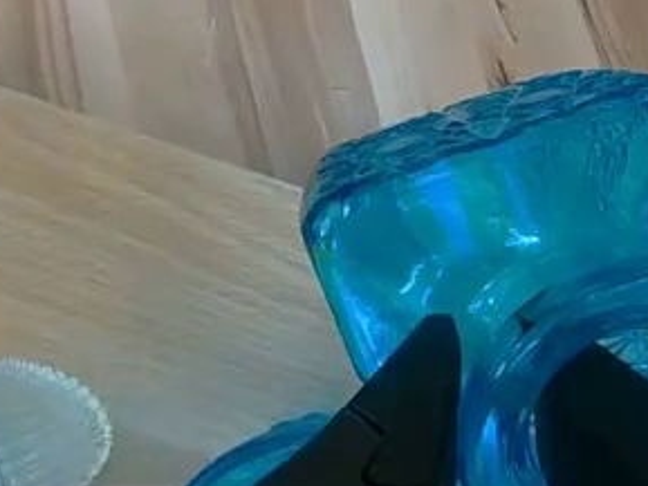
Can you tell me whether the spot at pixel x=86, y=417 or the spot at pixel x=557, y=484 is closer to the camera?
spot at pixel x=557, y=484
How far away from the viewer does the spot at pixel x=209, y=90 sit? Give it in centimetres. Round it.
28
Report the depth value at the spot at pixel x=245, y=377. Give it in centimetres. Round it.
23
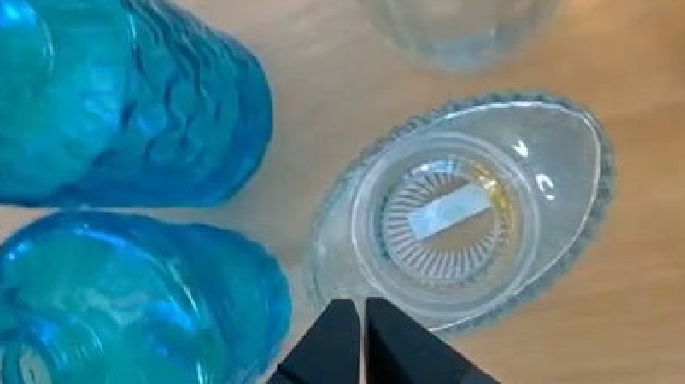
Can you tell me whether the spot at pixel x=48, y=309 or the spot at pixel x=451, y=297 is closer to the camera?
spot at pixel x=48, y=309
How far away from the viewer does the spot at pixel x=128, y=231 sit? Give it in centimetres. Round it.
13
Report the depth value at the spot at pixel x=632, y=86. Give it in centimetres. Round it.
17
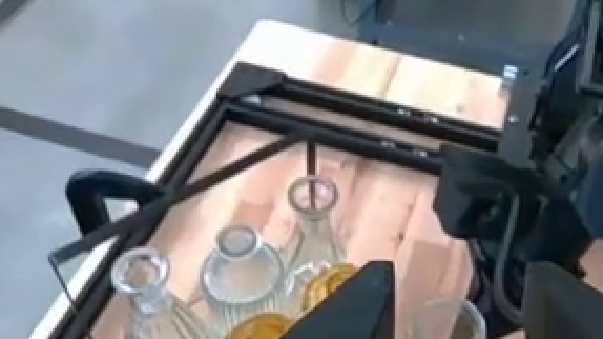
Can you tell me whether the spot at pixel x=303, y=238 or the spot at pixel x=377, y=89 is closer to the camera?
spot at pixel x=303, y=238
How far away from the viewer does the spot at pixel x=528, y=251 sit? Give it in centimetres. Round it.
42
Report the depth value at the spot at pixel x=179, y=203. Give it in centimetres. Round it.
71
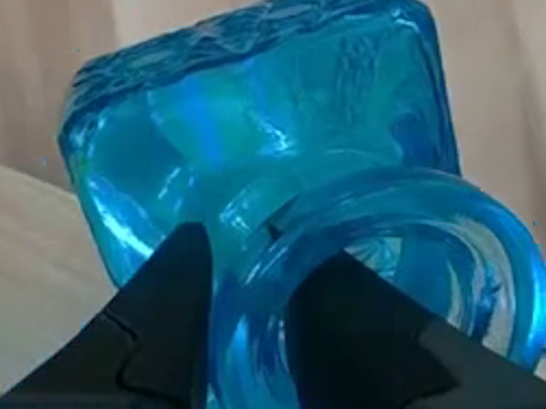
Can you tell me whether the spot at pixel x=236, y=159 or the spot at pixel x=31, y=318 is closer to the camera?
spot at pixel x=236, y=159
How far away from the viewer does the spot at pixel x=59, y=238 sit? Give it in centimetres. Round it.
23
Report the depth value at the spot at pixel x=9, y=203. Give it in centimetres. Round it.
23
